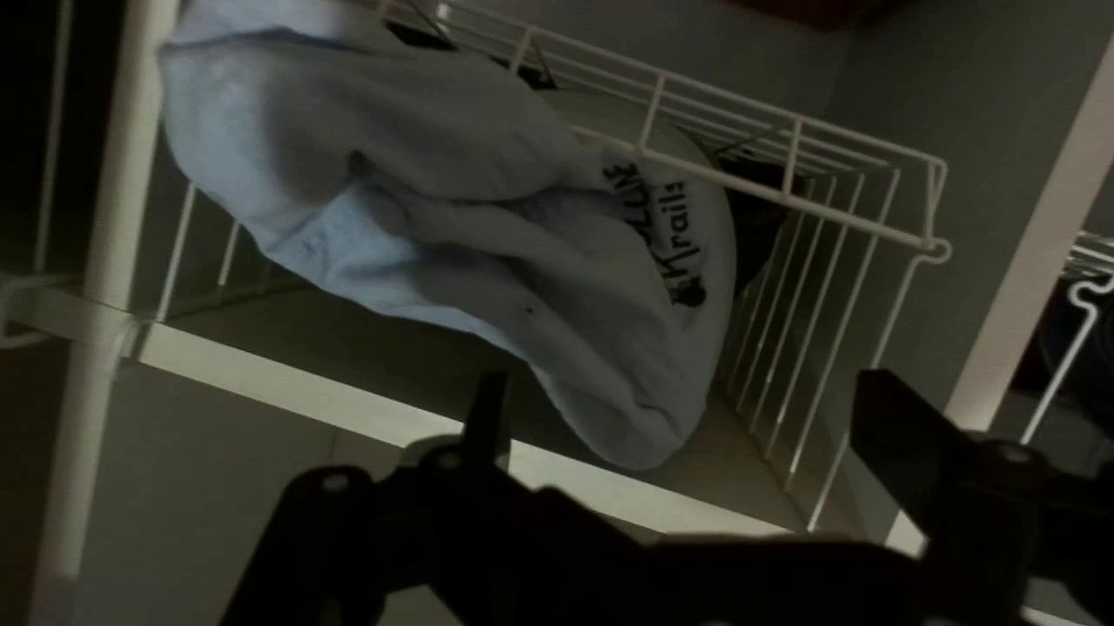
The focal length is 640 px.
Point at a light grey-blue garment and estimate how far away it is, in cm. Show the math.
Location: (407, 181)
Endpoints: (173, 35), (685, 341)
Size in the image = √((685 - 173)² + (341 - 35)²) = 596 px
Physical size ≈ 18.8 cm
Depth = focal length · physical size / size in the image = 640 · 18.8 / 596 = 20.2 cm
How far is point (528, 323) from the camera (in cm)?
20.6
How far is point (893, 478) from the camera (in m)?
0.140
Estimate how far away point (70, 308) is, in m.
0.259
